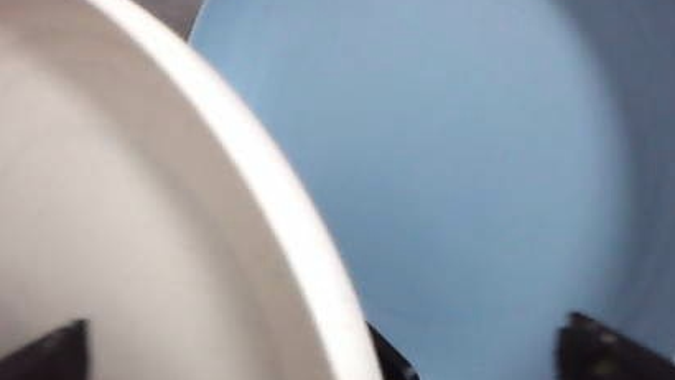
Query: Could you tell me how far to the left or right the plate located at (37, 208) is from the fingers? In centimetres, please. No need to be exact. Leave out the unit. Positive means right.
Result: -7
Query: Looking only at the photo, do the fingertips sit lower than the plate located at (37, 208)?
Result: yes
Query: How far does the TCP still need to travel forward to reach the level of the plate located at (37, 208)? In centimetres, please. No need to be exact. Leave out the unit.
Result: 6
